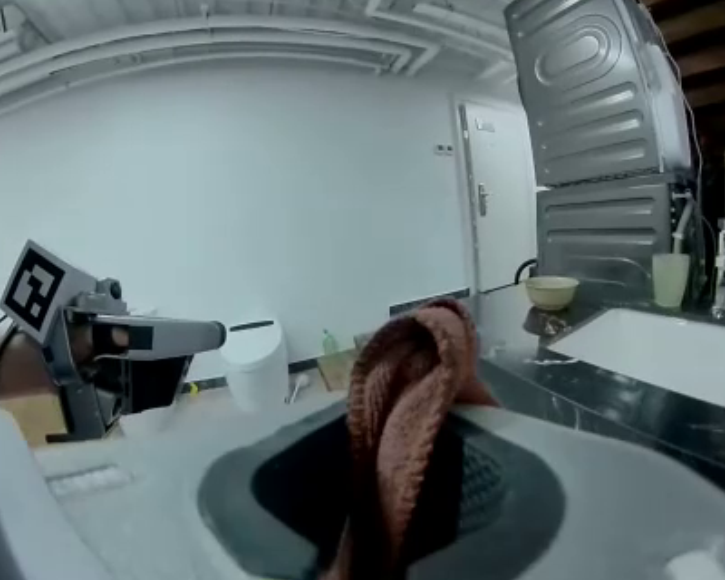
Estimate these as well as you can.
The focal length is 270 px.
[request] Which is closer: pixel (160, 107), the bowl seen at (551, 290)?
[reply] Pretty sure it's the bowl seen at (551, 290).
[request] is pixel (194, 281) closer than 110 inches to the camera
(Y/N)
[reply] Y
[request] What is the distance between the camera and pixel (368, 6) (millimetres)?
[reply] The camera is 1263 millimetres from pixel (368, 6).
